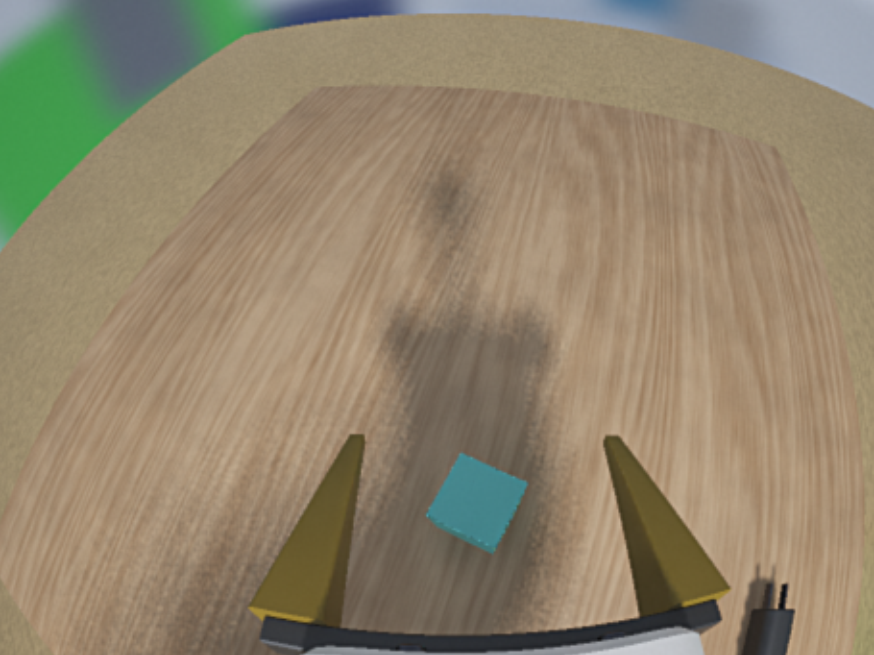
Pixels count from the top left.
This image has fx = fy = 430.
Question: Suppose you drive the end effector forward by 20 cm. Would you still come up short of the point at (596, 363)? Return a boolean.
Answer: false

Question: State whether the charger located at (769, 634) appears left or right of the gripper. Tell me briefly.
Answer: It's right for the charger located at (769, 634).

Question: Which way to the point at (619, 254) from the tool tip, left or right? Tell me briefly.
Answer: Right, that's it.

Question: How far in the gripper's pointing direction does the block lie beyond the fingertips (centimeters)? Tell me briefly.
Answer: The block is 3.5 cm ahead.

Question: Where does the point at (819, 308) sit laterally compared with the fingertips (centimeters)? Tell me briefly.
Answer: It's 32.0 cm to the right.

